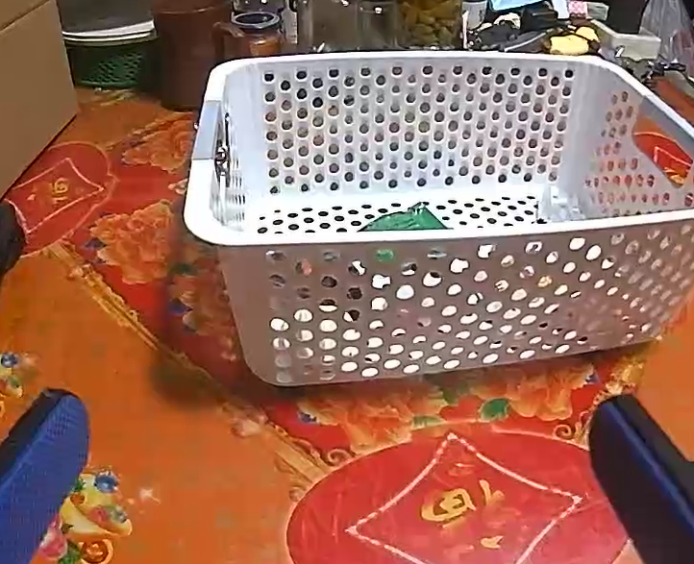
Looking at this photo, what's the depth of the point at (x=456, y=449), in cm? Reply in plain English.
The distance from the camera to the point at (x=456, y=449) is 35.2 cm.
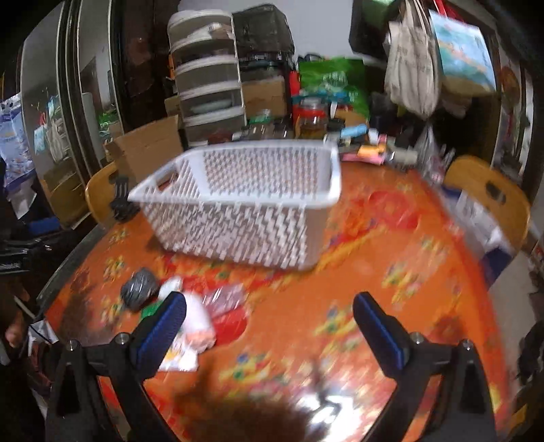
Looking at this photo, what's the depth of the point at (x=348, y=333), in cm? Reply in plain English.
The distance from the camera to the point at (x=348, y=333) is 21.8 cm.
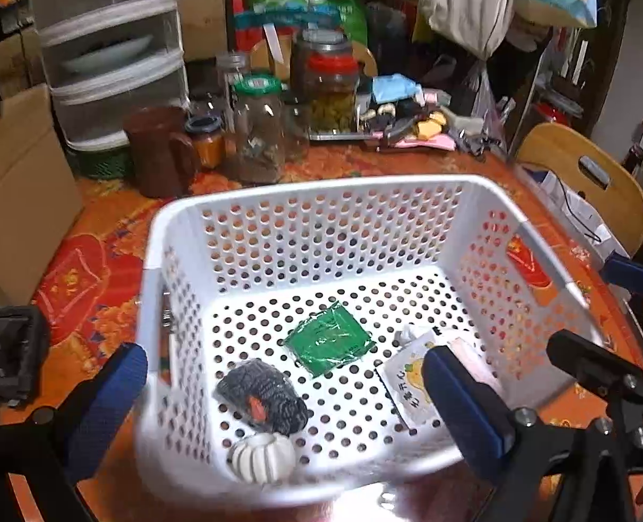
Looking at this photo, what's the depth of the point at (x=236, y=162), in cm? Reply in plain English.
The distance from the camera to the point at (x=236, y=162) is 51.9 cm.
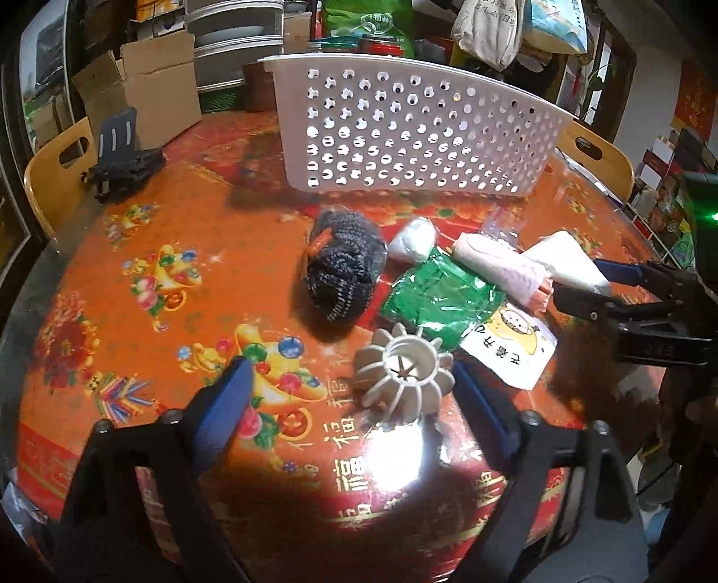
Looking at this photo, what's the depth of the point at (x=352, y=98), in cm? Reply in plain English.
The distance from the camera to the point at (x=352, y=98) is 17.1 cm.
